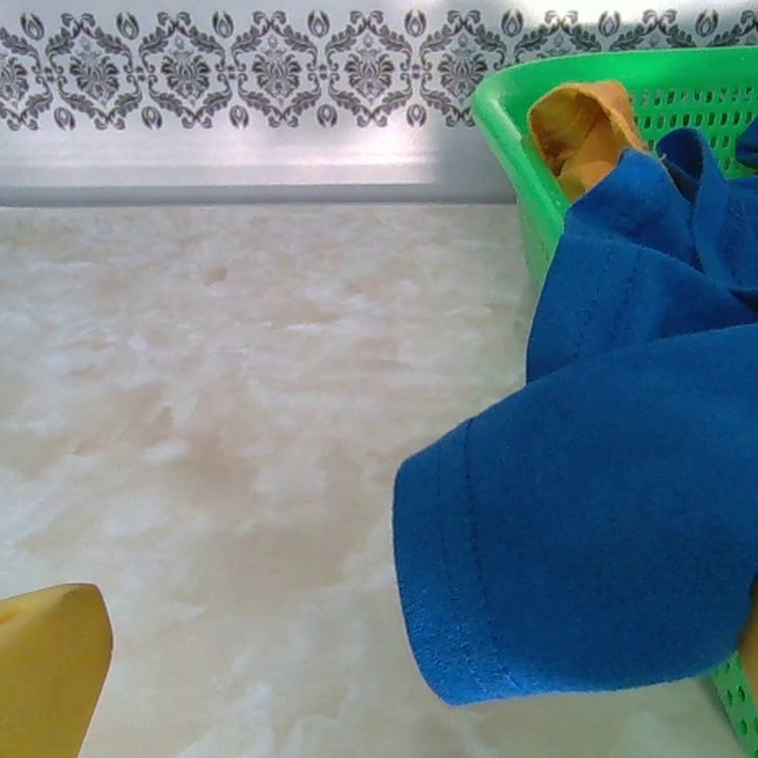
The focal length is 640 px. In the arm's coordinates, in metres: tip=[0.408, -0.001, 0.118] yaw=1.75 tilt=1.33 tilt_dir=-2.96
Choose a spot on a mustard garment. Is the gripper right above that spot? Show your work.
Mustard garment: pixel (582, 123)
Spot straight below the gripper: (429, 694)
Offset right in the image ≈ 0.059 m
Offset up in the image ≈ 0.187 m
Image right, in the arm's axes = (cos(yaw), sin(yaw)) = (cos(1.75), sin(1.75)) = (-0.178, 0.984)
Image up, in the arm's axes = (-sin(yaw), cos(yaw)) = (-0.984, -0.178)
Move = offset right × image right + offset up × image up = 0.059 × (-0.178, 0.984) + 0.187 × (-0.984, -0.178) = (-0.195, 0.025) m
New position = tip + move = (0.408, -0.001) + (-0.195, 0.025) = (0.213, 0.024) m
Distance to move = √((-0.195)² + 0.025²) = 0.197 m
Lined up (within 0.02 m)? 0.197 ≥ 0.02, so no
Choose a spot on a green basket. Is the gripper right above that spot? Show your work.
Green basket: pixel (709, 90)
Spot straight below the gripper: (429, 694)
Offset right in the image ≈ 0.155 m
Offset up in the image ≈ 0.306 m
Image right, in the arm's axes = (cos(yaw), sin(yaw)) = (cos(1.75), sin(1.75)) = (-0.178, 0.984)
Image up, in the arm's axes = (-sin(yaw), cos(yaw)) = (-0.984, -0.178)
Move = offset right × image right + offset up × image up = 0.155 × (-0.178, 0.984) + 0.306 × (-0.984, -0.178) = (-0.329, 0.098) m
New position = tip + move = (0.408, -0.001) + (-0.329, 0.098) = (0.079, 0.097) m
Distance to move = √((-0.329)² + 0.098²) = 0.343 m
Lined up (within 0.02 m)? 0.343 ≥ 0.02, so no
